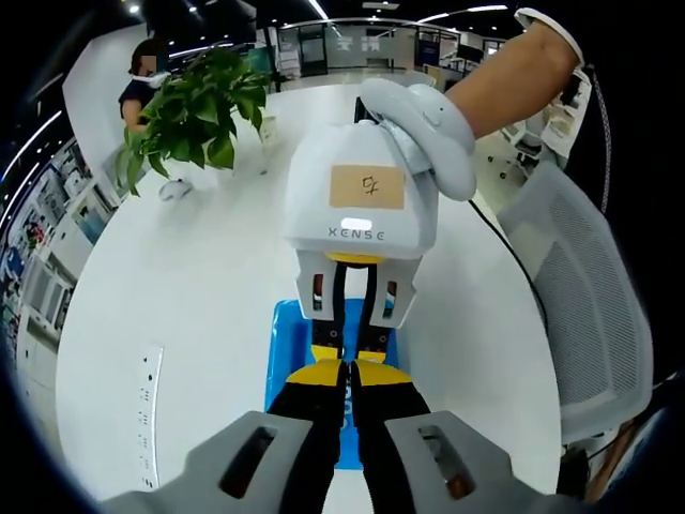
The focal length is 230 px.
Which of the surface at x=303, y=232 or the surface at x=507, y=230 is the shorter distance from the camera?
the surface at x=303, y=232
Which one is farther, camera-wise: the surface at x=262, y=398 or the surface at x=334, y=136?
the surface at x=262, y=398
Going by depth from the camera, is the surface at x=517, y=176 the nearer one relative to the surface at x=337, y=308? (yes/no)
no
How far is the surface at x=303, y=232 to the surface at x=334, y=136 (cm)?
about 3.9 centimeters
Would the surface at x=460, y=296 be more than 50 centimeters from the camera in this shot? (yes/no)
no
